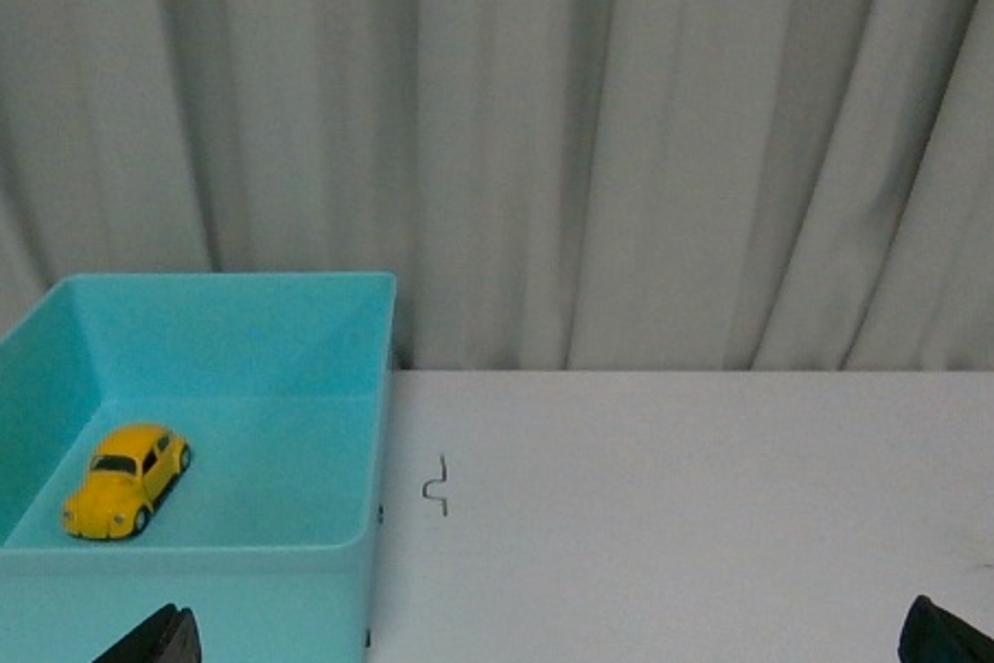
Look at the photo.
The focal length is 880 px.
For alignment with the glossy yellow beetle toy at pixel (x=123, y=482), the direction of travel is left.
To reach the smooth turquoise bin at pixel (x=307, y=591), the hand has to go left.
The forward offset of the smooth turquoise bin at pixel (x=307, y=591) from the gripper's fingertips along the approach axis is 20.1 cm.
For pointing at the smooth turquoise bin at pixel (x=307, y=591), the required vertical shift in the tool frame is down.
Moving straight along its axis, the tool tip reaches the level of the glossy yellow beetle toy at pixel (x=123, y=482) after 33.9 cm.
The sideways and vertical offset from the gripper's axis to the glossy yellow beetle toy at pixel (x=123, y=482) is 19.8 cm to the left and 20.6 cm down.
